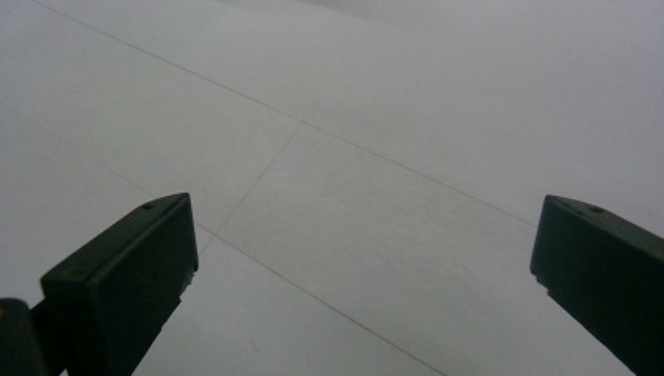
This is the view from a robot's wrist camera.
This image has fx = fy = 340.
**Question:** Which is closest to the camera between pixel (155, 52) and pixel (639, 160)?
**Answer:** Pixel (639, 160).

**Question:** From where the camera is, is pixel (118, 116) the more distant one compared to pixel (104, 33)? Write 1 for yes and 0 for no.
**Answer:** 0

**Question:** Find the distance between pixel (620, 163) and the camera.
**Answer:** About 20.1 cm.

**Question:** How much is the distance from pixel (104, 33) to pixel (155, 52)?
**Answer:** About 5.8 cm.

